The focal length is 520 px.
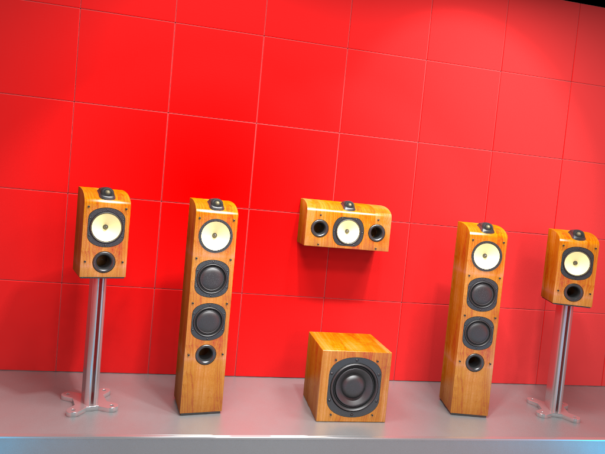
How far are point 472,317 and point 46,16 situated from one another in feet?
9.15

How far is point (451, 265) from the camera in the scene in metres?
3.32

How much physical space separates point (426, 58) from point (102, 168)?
2015 millimetres

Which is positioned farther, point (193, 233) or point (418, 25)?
point (418, 25)

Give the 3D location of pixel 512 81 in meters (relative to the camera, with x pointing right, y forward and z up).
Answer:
(1.33, 3.31, 0.92)

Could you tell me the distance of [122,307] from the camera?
297 cm

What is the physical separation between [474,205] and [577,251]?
26.6 inches

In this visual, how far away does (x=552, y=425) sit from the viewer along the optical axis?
282cm

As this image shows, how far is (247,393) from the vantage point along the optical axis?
113 inches

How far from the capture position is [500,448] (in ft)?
8.47

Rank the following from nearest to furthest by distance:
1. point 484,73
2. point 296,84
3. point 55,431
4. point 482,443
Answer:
1. point 55,431
2. point 482,443
3. point 296,84
4. point 484,73

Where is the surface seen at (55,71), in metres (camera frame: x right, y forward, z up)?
(-1.33, 2.83, 0.84)

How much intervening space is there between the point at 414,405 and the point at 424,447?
415mm

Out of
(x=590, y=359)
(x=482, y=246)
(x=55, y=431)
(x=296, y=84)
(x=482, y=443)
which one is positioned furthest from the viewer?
(x=590, y=359)

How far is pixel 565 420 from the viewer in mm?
2911

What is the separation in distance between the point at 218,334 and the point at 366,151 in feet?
4.63

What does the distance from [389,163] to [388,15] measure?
0.88 meters

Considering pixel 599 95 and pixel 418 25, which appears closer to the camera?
pixel 418 25

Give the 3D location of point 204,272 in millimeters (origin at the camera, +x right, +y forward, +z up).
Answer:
(-468, 2490, -215)

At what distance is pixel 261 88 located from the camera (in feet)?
9.95

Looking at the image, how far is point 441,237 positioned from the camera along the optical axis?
3296mm

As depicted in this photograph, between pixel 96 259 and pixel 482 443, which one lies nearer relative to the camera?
pixel 96 259

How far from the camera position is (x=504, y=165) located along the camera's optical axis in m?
3.34
